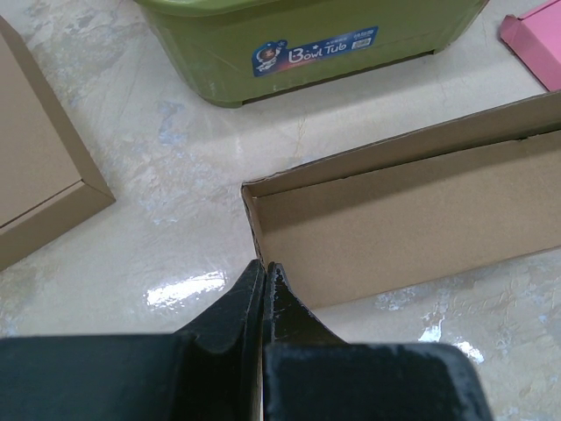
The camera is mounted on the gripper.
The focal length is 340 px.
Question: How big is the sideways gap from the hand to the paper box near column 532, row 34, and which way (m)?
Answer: right: 0.289 meters

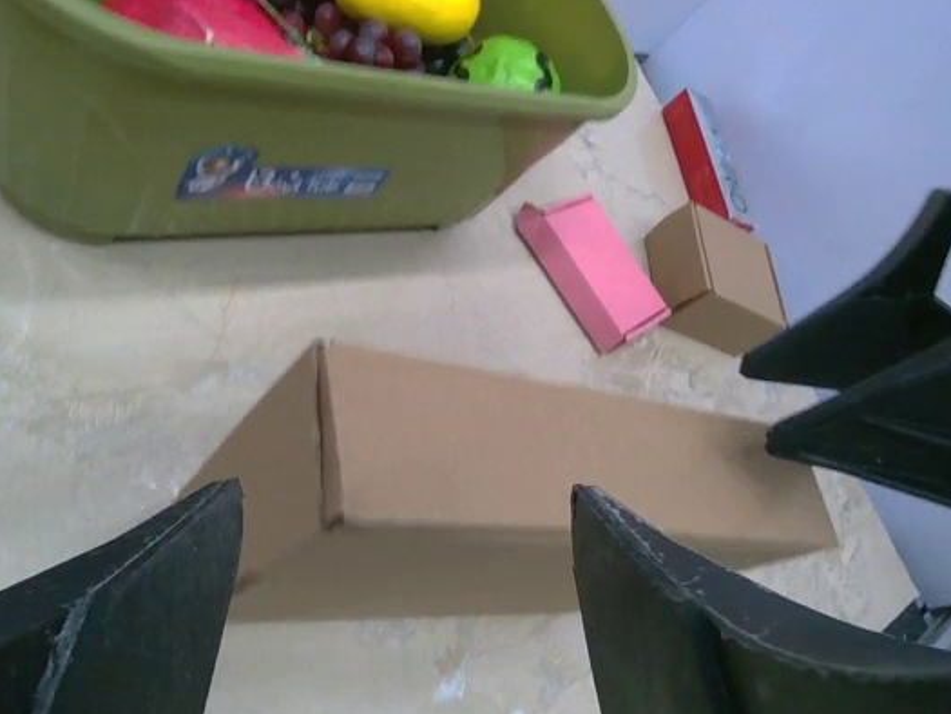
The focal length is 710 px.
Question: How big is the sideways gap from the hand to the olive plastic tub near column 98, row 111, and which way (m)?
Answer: left: 0.130 meters

